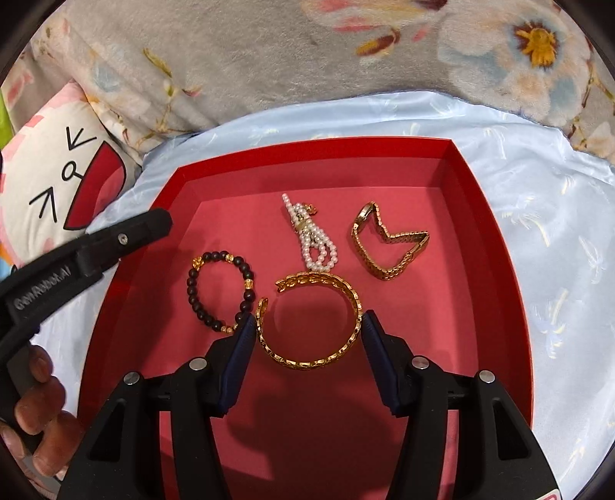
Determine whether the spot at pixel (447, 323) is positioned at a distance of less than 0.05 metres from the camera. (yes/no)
No
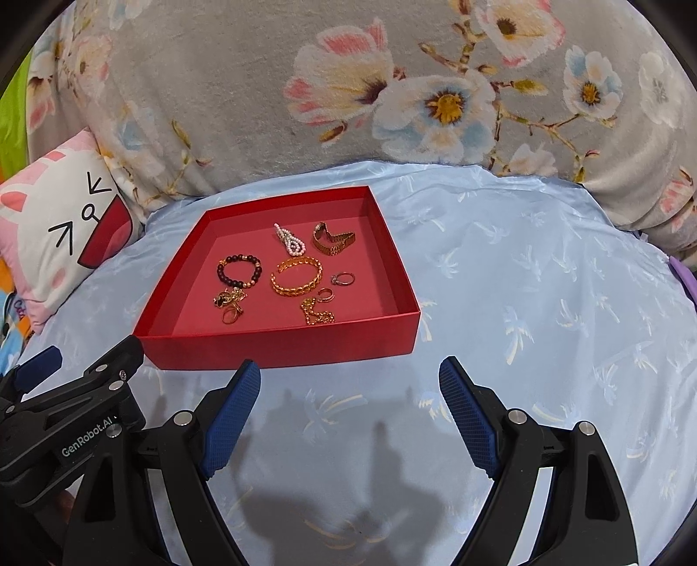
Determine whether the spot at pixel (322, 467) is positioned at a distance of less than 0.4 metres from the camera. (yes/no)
Yes
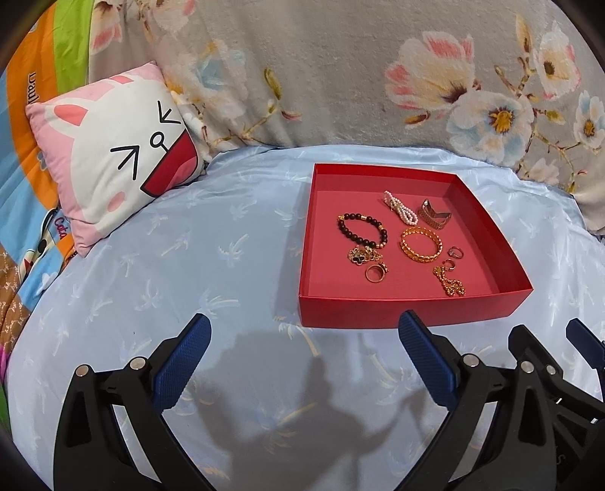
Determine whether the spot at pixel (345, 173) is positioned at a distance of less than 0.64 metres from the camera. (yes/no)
Yes
